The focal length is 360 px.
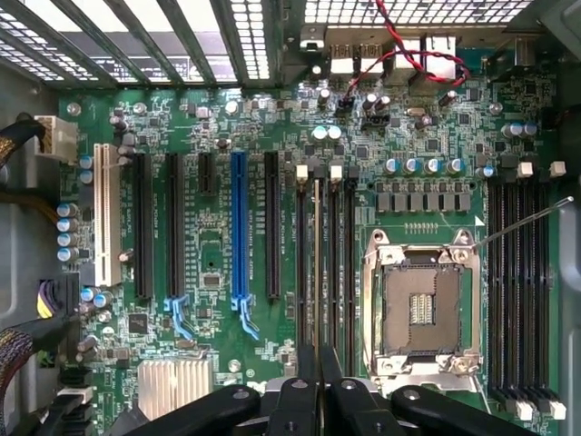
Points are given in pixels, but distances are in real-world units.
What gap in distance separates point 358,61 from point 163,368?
22.6 cm

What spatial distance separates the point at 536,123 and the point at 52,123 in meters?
0.300

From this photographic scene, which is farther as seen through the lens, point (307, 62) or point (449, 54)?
point (307, 62)

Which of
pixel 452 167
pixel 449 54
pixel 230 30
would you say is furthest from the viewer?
pixel 452 167

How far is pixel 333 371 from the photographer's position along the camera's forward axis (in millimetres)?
124

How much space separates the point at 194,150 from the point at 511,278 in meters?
0.219

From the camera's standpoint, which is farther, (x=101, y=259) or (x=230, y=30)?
(x=101, y=259)

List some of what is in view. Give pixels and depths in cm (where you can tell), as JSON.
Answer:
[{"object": "bare CPU socket", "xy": [423, 304], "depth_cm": 23.0}, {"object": "ram", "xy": [318, 262]}, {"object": "heat sink", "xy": [172, 387], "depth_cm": 22.3}]

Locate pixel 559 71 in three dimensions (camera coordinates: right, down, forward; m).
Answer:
(0.176, -0.098, 0.230)

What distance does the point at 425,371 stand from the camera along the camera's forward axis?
0.226 meters

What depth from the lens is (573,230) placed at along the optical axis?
0.227 metres

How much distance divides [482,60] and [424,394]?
0.213 m

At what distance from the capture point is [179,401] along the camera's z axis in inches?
8.77

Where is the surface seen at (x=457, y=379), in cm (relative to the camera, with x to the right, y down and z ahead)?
(10.6, 9.9, 22.4)

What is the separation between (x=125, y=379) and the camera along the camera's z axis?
229 mm

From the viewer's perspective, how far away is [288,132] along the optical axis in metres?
0.229

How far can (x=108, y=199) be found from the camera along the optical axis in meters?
0.213

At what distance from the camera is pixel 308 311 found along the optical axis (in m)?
0.229
